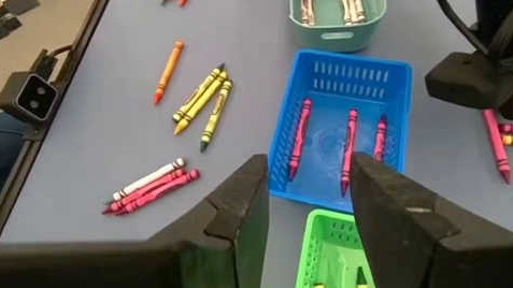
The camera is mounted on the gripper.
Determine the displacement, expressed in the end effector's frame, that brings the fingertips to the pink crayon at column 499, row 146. Right 206 mm, down 91 mm, forward 206 mm
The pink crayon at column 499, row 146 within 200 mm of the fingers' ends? No
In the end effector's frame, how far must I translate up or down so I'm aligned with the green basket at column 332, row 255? Down 172 mm
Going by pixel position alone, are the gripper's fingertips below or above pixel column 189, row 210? Above
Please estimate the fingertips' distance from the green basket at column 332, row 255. 233 mm
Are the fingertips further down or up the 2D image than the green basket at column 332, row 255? Up
